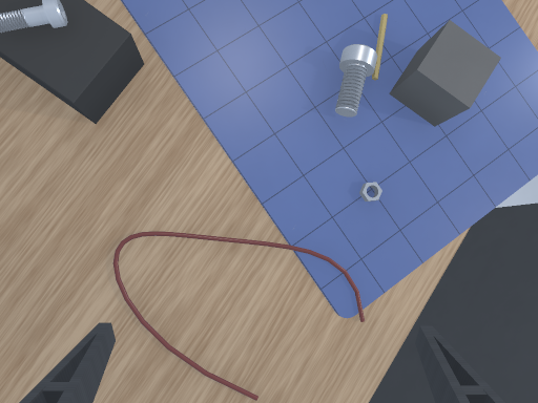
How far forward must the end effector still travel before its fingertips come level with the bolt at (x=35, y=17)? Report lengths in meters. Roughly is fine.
It's 0.22 m.
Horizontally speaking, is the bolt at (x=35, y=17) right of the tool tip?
no
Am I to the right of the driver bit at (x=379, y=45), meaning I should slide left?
no
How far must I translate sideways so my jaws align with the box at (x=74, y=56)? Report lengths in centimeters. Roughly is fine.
Just about 14 cm to the left.
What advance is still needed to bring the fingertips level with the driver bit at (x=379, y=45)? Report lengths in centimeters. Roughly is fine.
Still 31 cm.
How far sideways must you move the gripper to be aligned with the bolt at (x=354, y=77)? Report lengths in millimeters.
74 mm to the right, roughly.
